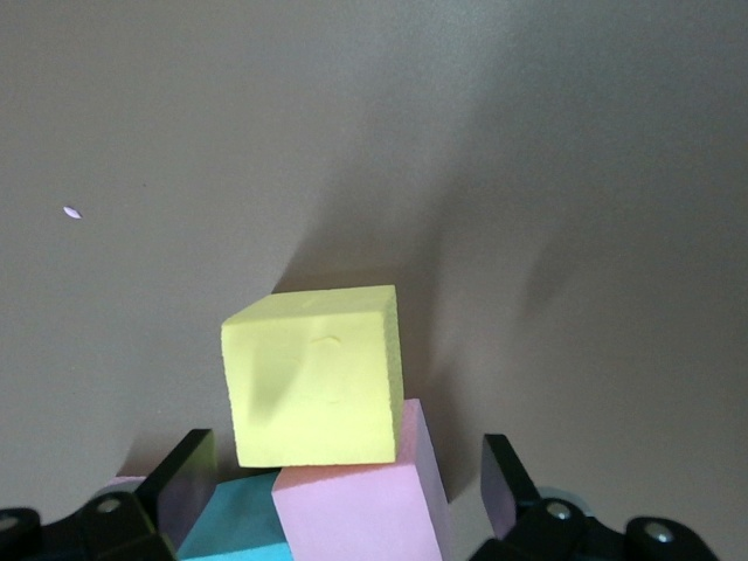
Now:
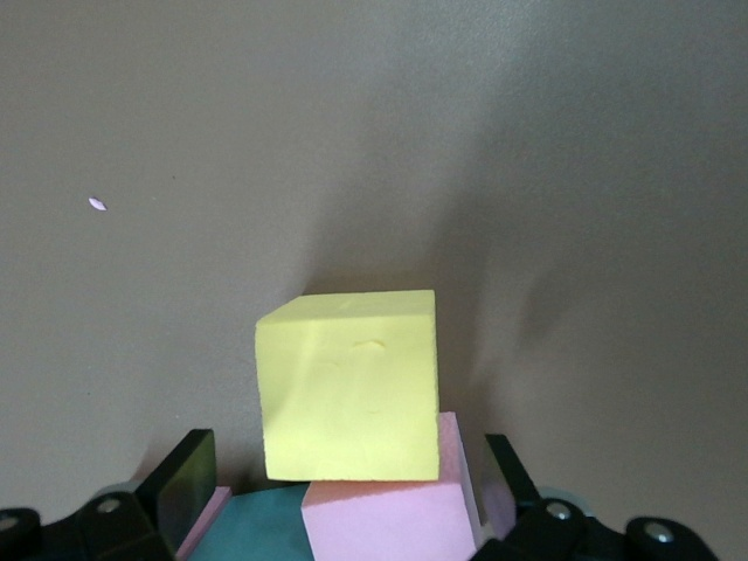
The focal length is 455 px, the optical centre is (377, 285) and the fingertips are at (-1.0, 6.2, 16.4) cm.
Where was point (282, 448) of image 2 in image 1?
[251, 438]
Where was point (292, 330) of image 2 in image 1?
[255, 329]
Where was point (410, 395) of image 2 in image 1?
[365, 385]
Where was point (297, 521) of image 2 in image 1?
[271, 505]
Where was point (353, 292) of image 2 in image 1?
[319, 289]
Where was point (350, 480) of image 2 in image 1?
[315, 465]
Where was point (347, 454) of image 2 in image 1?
[311, 441]
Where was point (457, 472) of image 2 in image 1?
[413, 454]
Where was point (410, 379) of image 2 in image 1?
[365, 371]
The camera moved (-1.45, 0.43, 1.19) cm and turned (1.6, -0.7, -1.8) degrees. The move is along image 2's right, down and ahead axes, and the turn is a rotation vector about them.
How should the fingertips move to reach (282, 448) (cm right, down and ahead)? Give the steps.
In image 1: (251, 438)
Lens distortion: small
Without the rotation = (251, 438) rotated by (-1.6, 0.7, 1.8) degrees = (251, 448)
Shift in x = 251 - 282 = -31 px
Pixels from centre = 251 - 377 = -126 px
Depth = (focal length * move right - pixels from centre * move ahead) / shift = (455 * (-1.45) - (-126) * 1.19) / (-31) = (-659.75 - (-149.94)) / (-31) = -509.81 / (-31) = 16.4 cm
Right of the camera = (x - centre x) * depth / focal length = (282 - 377) * 16.4 / 455 = -3.4 cm
Down from the camera = (y - centre y) * depth / focal length = (448 - 285) * 16.4 / 455 = 5.9 cm
Offset = (right, down, depth) - fingertips = (-3.4, 5.9, 16.4) - (-1.0, 6.2, 16.4) = (-2.4, -0.3, 0.0) cm
Between the fingers? maybe
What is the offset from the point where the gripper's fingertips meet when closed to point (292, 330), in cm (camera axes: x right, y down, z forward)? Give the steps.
In image 1: (255, 329)
Lens distortion: small
Without the rotation = (255, 329) rotated by (-1.6, 0.7, 1.8) degrees = (259, 338)
Shift in x = 259 - 292 = -33 px
Pixels from centre = 259 - 377 = -118 px
Depth = (focal length * move right - pixels from centre * move ahead) / shift = (455 * (-1.45) - (-118) * 1.19) / (-33) = (-659.75 - (-140.42)) / (-33) = -519.33 / (-33) = 15.7 cm
Right of the camera = (x - centre x) * depth / focal length = (292 - 377) * 15.7 / 455 = -2.9 cm
Down from the camera = (y - centre y) * depth / focal length = (330 - 285) * 15.7 / 455 = 1.6 cm
Offset = (right, down, depth) - fingertips = (-2.9, 1.6, 15.7) - (-1.0, 6.2, 16.4) = (-1.9, -4.6, -0.7) cm
Between the fingers? no
